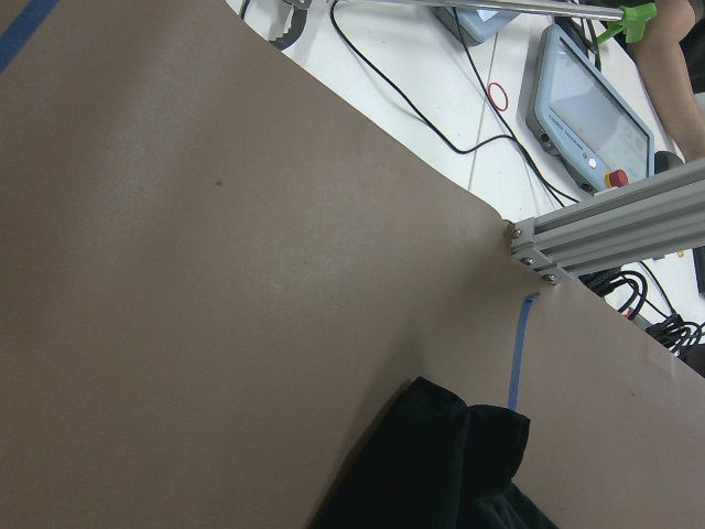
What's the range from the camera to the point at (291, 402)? approximately 293 millimetres
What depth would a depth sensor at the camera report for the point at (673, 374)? approximately 577 millimetres
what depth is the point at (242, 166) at approximately 313 millimetres
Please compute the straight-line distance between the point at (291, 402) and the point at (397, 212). approximately 162 millimetres
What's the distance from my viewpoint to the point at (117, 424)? approximately 241 millimetres
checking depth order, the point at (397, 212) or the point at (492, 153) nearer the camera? the point at (397, 212)
